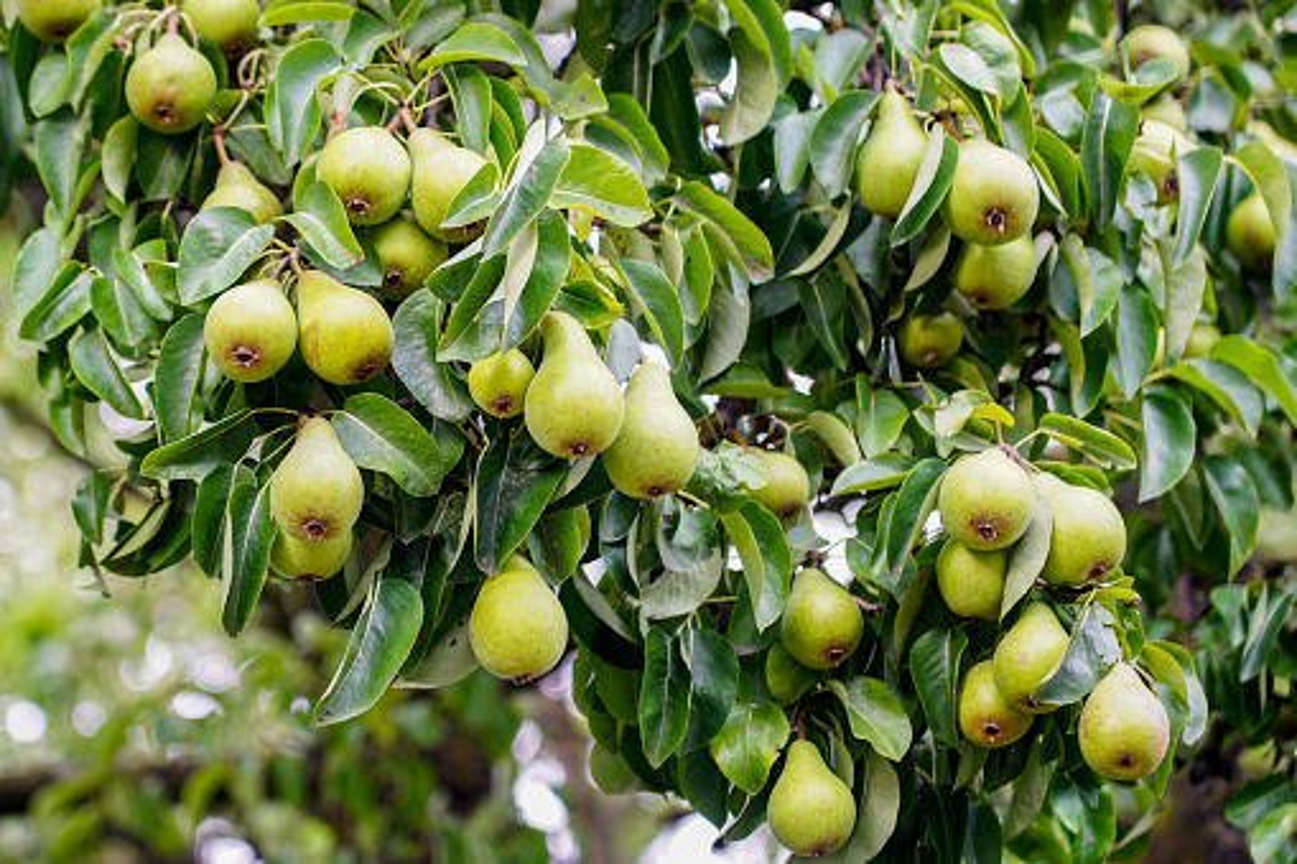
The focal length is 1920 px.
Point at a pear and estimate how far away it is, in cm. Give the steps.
Location: (572, 393)
Endpoints: (561, 312), (579, 457)
Size in the image = √((579 - 561)² + (457 - 312)²) = 146 px
Physical size ≈ 8.3 cm
Distance from the camera = focal length · physical size / size in the image = 1920 · 8.3 / 146 = 109.2 cm
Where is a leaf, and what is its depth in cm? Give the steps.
Location: (373, 651)
Endpoints: (324, 725), (408, 584)
Size in the image = √((408 - 324)² + (725 - 584)²) = 164 px
Physical size ≈ 9.7 cm
Distance from the camera = focal length · physical size / size in the image = 1920 · 9.7 / 164 = 113.6 cm
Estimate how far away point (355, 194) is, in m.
1.177
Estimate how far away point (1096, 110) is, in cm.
147.1
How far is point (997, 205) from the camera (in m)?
1.318
